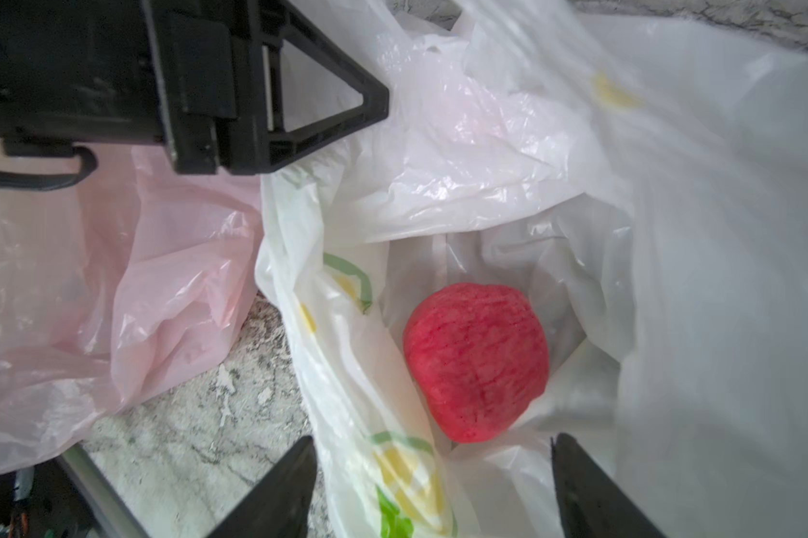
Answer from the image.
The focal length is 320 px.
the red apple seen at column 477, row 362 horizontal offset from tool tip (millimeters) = right 19
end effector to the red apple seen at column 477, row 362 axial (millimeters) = 53
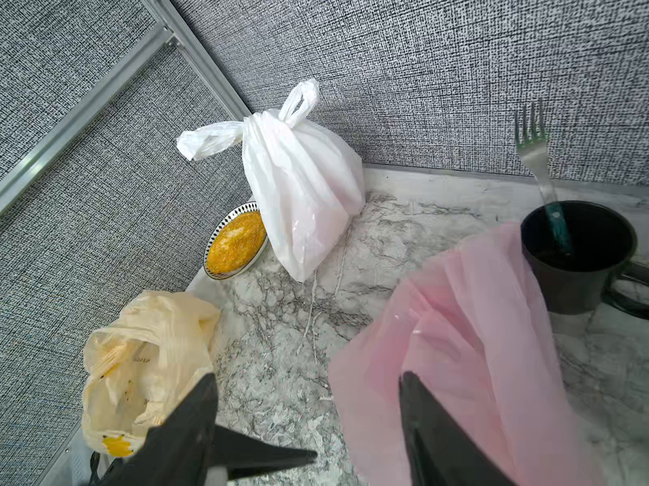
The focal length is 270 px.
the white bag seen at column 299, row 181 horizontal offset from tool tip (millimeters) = left 18
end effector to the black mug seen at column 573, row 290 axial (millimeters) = 159
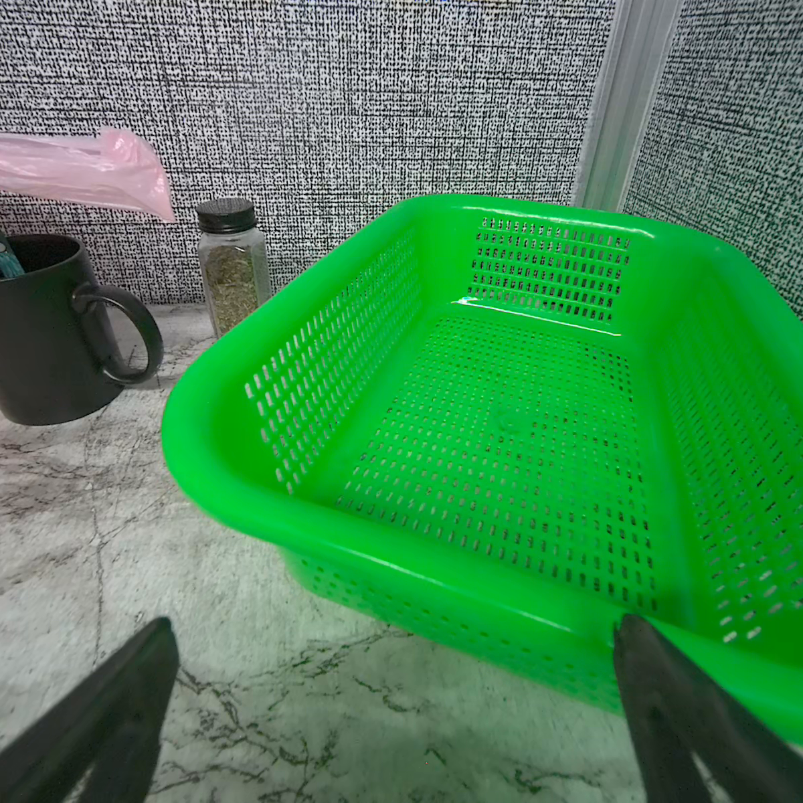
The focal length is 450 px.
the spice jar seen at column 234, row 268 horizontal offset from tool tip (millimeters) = left 131
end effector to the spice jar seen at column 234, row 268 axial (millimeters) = 293
